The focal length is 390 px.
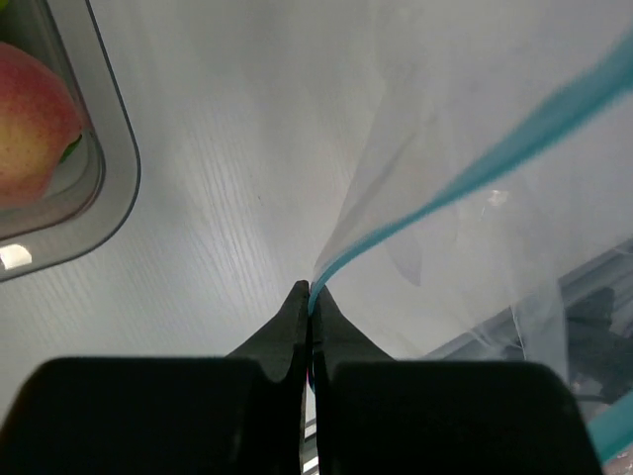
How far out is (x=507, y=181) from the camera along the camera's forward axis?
39.2 centimetres

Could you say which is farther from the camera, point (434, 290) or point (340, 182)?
point (434, 290)

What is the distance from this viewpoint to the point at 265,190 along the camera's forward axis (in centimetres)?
28.1

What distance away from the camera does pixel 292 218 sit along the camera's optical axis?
0.30 meters

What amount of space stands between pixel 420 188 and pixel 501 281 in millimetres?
167

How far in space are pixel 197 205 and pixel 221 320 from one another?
0.292 ft

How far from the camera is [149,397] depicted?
0.03 m

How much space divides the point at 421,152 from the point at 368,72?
0.08 meters

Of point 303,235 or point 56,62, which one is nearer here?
point 56,62

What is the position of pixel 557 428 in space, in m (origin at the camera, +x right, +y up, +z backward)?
(0.019, -0.015, -0.030)

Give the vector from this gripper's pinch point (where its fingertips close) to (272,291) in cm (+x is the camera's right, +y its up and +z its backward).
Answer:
(-3.4, -2.0, -15.5)

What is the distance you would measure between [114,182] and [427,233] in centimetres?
27.5

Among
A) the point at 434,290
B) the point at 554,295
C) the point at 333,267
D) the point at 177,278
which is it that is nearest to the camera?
the point at 177,278

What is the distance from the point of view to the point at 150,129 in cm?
23.9

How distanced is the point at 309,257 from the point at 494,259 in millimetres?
220

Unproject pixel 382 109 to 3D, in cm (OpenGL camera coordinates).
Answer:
(5.1, 10.5, -30.7)

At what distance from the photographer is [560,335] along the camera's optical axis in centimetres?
48.8

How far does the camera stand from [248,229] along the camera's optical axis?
28.3cm

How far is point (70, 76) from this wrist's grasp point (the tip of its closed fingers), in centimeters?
12.7

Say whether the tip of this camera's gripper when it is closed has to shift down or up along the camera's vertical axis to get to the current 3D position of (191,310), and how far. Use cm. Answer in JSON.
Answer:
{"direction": "down", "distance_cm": 3.1}

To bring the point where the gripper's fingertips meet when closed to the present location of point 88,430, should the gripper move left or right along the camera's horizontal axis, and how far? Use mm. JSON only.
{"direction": "left", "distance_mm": 16}

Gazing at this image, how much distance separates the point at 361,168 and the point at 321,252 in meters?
0.07

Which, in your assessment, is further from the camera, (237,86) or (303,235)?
(303,235)

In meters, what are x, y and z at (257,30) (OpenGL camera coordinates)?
(-0.040, 0.139, -0.252)

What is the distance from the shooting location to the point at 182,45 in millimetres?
235

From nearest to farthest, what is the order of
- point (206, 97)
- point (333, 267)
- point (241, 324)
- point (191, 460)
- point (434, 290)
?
point (191, 460)
point (206, 97)
point (241, 324)
point (333, 267)
point (434, 290)

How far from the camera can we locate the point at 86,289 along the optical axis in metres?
0.24
